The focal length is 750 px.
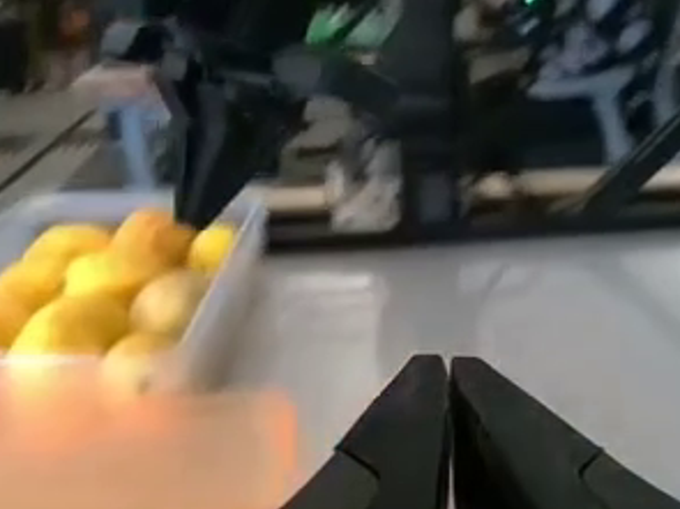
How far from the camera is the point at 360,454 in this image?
0.237 ft

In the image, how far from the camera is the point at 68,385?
340mm

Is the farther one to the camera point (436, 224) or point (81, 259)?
point (436, 224)

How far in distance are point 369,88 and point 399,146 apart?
0.860 ft

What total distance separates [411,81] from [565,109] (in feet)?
4.297

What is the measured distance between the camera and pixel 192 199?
0.385 metres

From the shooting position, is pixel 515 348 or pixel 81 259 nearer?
pixel 515 348

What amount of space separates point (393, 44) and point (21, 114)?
4.833 m

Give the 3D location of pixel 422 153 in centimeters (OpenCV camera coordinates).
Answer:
(6.7, -8.1, 59.9)

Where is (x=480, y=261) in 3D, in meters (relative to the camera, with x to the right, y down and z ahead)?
(0.111, 0.006, 0.584)

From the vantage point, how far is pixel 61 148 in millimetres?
4085

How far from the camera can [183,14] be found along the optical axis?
14.29 inches

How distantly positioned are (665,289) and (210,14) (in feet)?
1.180

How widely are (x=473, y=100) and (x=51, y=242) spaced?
0.327 m

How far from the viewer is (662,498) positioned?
63 millimetres

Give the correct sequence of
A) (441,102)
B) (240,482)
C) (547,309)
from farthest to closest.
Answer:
(441,102) → (547,309) → (240,482)

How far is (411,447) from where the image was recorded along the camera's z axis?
0.074 m

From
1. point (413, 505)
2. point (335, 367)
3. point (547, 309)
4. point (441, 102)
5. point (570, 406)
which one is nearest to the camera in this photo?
point (413, 505)

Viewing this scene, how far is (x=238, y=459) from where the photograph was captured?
0.321 m

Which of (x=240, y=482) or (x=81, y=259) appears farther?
(x=81, y=259)

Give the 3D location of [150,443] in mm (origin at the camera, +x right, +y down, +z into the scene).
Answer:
(-79, 79, 318)

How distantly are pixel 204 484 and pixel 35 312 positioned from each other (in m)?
0.198

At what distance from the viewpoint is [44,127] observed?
452.9 centimetres
